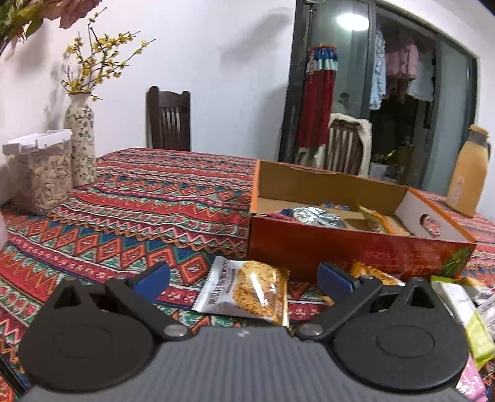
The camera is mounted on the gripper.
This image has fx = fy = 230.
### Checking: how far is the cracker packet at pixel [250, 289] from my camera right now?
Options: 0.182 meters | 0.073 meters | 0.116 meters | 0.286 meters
0.182 meters

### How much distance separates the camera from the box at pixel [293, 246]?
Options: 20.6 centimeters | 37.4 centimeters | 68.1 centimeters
20.6 centimeters

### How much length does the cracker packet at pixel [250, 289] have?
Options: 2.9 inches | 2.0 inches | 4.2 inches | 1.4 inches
2.9 inches

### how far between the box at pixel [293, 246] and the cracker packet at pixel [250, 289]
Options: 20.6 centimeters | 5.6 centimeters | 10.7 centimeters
5.6 centimeters

